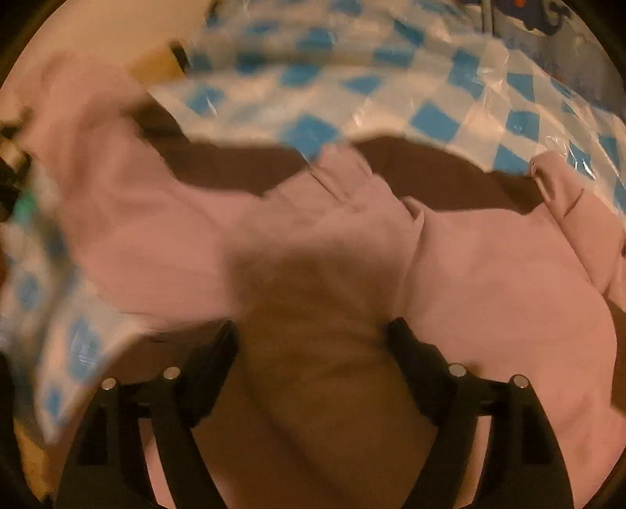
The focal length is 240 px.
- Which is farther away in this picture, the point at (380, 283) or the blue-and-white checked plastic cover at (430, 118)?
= blue-and-white checked plastic cover at (430, 118)
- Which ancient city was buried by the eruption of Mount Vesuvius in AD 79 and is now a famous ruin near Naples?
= Pompeii
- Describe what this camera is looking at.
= Two black gripper fingers reach in from the bottom of the view toward a rumpled piece of cloth, with darker brown fabric showing around it. Behind it is a shiny checked sheet, and a bit of printed fabric shows at the top right. The left side of the picture is rather blurry.
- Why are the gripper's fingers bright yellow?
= They aren't yellow; the gripper's fingers are black.
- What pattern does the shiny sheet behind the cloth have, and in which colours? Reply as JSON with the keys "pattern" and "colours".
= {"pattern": "checked", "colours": ["blue", "white"]}
